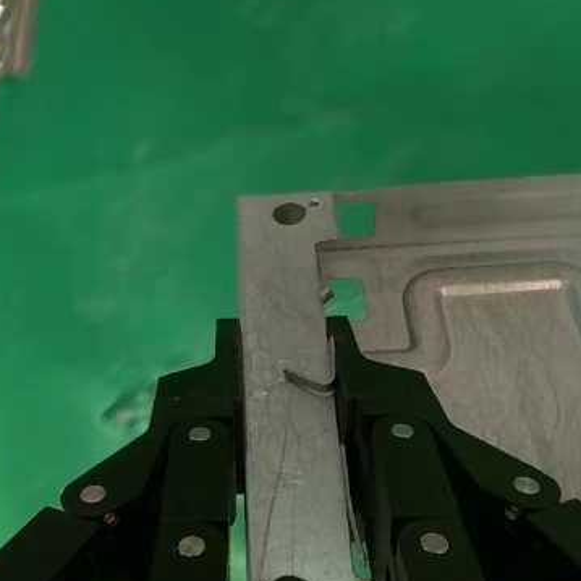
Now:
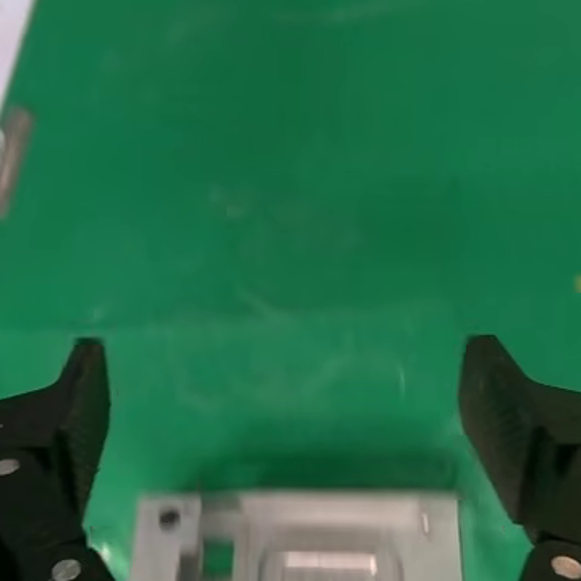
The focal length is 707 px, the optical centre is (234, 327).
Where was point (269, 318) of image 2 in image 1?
[319, 123]
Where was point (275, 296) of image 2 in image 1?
[323, 100]
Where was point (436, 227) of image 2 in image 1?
out of view
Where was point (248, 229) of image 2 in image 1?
[284, 35]
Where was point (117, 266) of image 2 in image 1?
[151, 99]
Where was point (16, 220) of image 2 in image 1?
[41, 73]
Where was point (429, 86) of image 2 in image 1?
out of view
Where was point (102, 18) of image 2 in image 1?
out of view
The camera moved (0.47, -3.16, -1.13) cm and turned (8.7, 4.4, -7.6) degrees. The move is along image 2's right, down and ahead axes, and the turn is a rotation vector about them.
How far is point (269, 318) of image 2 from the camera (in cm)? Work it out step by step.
Same point in image 1: (319, 123)
Lens distortion: small
Without the rotation = (319, 123) rotated by (-8.7, -4.4, 7.6) degrees = (281, 245)
Parallax in y = 245 - 318 = -73 px
Pixels from centre = 245 - 327 = -82 px
Depth = (focal length * move down - pixels from centre * move ahead) / parallax = (707 * (-3.16) - (-82) * (-1.13)) / (-73) = (-2234.12 - 92.66) / (-73) = -2326.78 / (-73) = 31.9 cm
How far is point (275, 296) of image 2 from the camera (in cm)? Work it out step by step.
Same point in image 1: (323, 100)
Lens distortion: small
Without the rotation = (323, 100) rotated by (-8.7, -4.4, 7.6) degrees = (287, 224)
Parallax in y = 224 - 296 = -72 px
Pixels from centre = 224 - 327 = -103 px
Depth = (focal length * move down - pixels from centre * move ahead) / parallax = (707 * (-3.16) - (-103) * (-1.13)) / (-72) = (-2234.12 - 116.39) / (-72) = -2350.51 / (-72) = 32.6 cm
